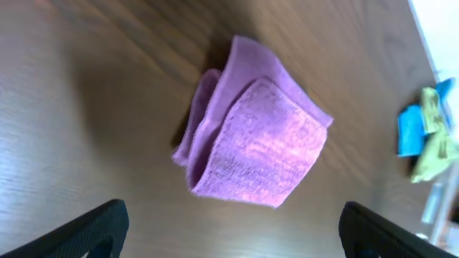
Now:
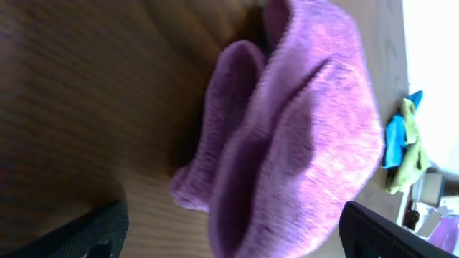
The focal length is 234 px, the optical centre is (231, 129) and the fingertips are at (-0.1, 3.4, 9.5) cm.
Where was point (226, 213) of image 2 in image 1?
[197, 166]
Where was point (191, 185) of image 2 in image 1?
[181, 153]
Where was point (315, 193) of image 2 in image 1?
[268, 161]
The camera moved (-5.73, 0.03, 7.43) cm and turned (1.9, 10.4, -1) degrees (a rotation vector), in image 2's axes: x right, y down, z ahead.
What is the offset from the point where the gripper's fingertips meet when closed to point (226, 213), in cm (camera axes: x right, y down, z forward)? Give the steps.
In image 1: (197, 166)
Lens distortion: small
Without the rotation = (197, 166) rotated by (-1.9, -10.4, 1) degrees = (151, 175)
Parallax in x = 151 − 226 = -75 px
Pixels from centre = 151 − 231 = -80 px
Depth = (focal length × move right − pixels from centre × move ahead) ÷ parallax = (234 × (-5.73) − (-80) × 7.43) ÷ (-75) = (-1340.82 − (-594.4)) ÷ (-75) = -746.42 ÷ (-75) = 10.0 cm
Right of the camera = (x − centre x) × depth ÷ focal length = (226 − 231) × 10.0 ÷ 234 = -0.2 cm
Down from the camera = (y − centre y) × depth ÷ focal length = (213 − 129) × 10.0 ÷ 234 = 3.6 cm
From the fingertips = (right, down, depth) − fingertips = (-0.2, 3.6, 10.0) − (-0.1, 3.4, 9.5) = (-0.1, 0.2, 0.5) cm
Between the fingers? yes
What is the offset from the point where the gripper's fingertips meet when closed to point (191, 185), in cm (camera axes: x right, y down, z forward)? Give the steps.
In image 1: (181, 153)
Lens distortion: small
Without the rotation = (181, 153) rotated by (-1.9, -10.4, 1) degrees = (133, 161)
Parallax in x = 133 − 191 = -58 px
Pixels from centre = 133 − 231 = -98 px
Depth = (focal length × move right − pixels from centre × move ahead) ÷ parallax = (234 × (-5.73) − (-98) × 7.43) ÷ (-58) = (-1340.82 − (-728.14)) ÷ (-58) = -612.68 ÷ (-58) = 10.6 cm
Right of the camera = (x − centre x) × depth ÷ focal length = (191 − 231) × 10.6 ÷ 234 = -1.8 cm
Down from the camera = (y − centre y) × depth ÷ focal length = (185 − 129) × 10.6 ÷ 234 = 2.5 cm
From the fingertips = (right, down, depth) − fingertips = (-1.8, 2.5, 10.6) − (-0.1, 3.4, 9.5) = (-1.7, -0.9, 1.1) cm
Between the fingers? maybe
